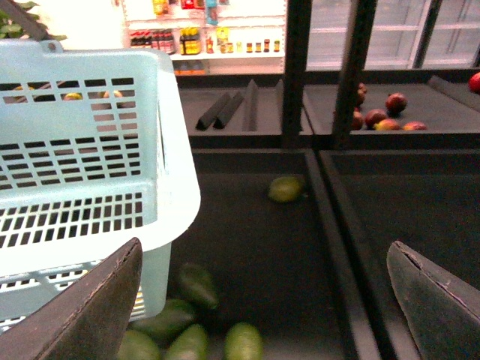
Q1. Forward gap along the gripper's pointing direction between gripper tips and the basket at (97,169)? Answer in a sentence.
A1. I'd say 11.8 inches.

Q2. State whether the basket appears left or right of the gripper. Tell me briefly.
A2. Left, judging by the image.

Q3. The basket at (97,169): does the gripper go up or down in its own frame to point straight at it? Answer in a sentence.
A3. It's down.

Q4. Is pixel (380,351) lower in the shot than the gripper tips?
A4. Yes.

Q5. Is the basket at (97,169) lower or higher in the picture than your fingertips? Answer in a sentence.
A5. In the picture, the basket at (97,169) appears higher than the fingertips.

